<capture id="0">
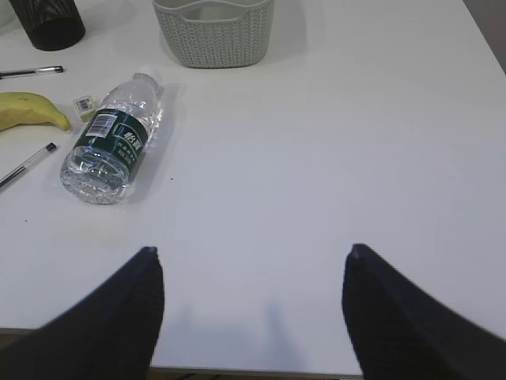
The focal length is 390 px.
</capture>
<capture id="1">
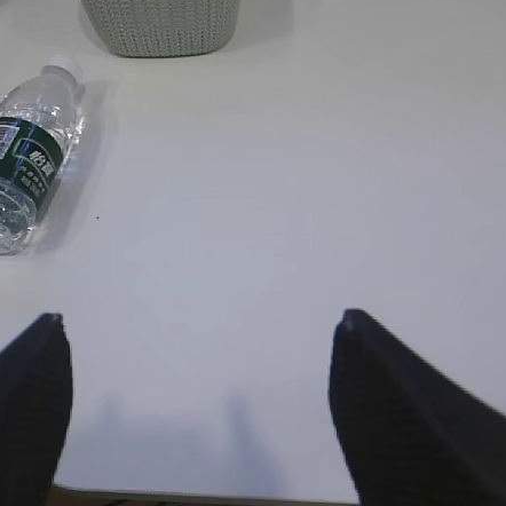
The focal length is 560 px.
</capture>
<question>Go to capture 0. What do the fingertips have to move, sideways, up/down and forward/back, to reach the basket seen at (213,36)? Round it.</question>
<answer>4 cm to the left, 3 cm up and 41 cm forward, gripper frame.</answer>
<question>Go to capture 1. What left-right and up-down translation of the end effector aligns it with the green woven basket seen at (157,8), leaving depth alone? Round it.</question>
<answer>3 cm to the left and 3 cm up, then it's aligned.</answer>
